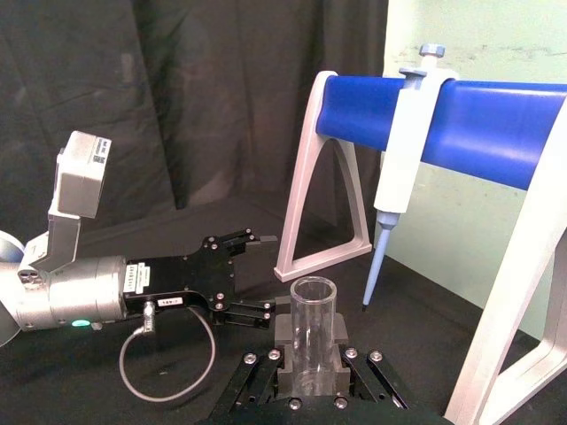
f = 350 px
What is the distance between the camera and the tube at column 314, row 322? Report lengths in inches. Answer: 5.2
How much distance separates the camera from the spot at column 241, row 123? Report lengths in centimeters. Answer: 76.0
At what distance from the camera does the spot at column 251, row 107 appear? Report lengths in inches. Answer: 29.7
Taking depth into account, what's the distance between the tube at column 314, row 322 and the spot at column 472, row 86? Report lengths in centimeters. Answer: 23.8
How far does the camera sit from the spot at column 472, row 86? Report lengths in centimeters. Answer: 26.9
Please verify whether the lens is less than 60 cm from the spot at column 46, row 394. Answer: Yes.
